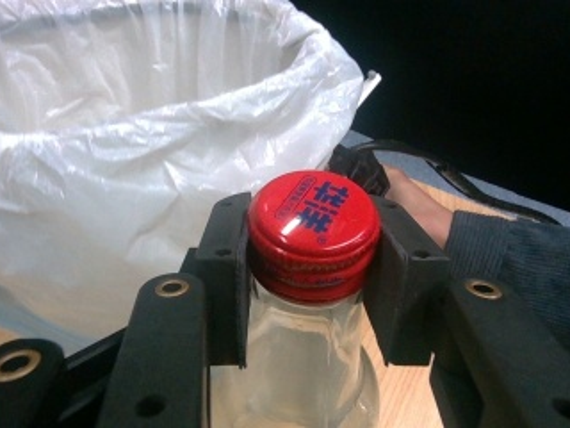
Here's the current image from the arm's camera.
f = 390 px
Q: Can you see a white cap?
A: No
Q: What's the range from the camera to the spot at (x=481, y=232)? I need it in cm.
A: 33.6 centimeters
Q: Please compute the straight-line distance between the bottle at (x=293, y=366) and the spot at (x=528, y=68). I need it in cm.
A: 123.9 centimeters
